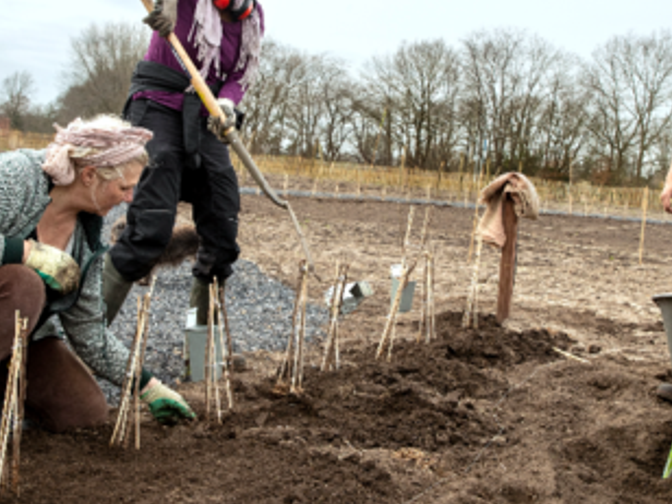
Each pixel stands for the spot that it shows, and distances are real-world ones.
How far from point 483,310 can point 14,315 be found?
3.76 meters

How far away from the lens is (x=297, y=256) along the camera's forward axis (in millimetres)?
8232

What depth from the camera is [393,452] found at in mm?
2524

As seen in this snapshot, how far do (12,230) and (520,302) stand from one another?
4.57m

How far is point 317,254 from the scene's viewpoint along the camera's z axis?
873cm

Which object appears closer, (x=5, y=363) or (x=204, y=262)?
(x=5, y=363)

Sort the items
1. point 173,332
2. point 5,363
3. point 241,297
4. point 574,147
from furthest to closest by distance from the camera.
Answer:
1. point 574,147
2. point 241,297
3. point 173,332
4. point 5,363

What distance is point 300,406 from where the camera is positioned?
9.65 ft

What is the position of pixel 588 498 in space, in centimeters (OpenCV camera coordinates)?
(71, 69, 226)

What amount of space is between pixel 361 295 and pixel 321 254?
4.08 meters

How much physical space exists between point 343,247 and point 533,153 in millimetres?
25565

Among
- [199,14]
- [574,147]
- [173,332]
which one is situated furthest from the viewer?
[574,147]

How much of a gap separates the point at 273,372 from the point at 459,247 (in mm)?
7259

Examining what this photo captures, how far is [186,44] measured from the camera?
10.4 feet

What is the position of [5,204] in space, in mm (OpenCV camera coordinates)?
(-922, -135, 2233)

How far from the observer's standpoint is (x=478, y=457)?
8.44ft

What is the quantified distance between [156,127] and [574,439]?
195cm

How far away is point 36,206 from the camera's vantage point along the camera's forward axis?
7.61ft

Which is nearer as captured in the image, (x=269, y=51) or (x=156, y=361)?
(x=156, y=361)

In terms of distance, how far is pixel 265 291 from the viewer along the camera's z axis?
584 cm

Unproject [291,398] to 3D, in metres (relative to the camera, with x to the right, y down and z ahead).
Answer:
(-0.17, 0.55, 3.02)

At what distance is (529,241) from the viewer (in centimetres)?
1305

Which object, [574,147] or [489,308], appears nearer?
[489,308]
